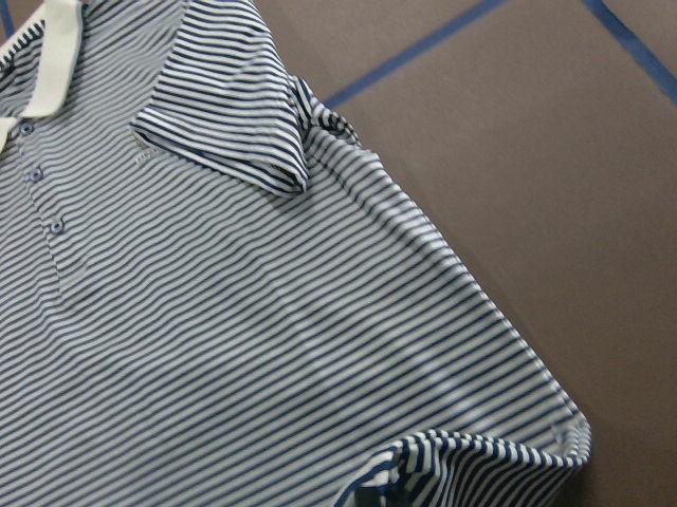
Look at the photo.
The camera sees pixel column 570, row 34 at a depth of 30.9 centimeters.
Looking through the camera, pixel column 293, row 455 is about 28.2 centimeters away.
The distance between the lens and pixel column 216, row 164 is 34.2 centimeters.
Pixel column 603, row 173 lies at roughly 28.2 centimeters from the camera.
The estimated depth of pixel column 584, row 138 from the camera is 29.0 centimeters.
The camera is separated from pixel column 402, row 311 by 28.4 centimeters.
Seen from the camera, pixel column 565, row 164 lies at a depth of 28.9 centimeters.
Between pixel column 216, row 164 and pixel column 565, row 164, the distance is 22.6 centimeters.
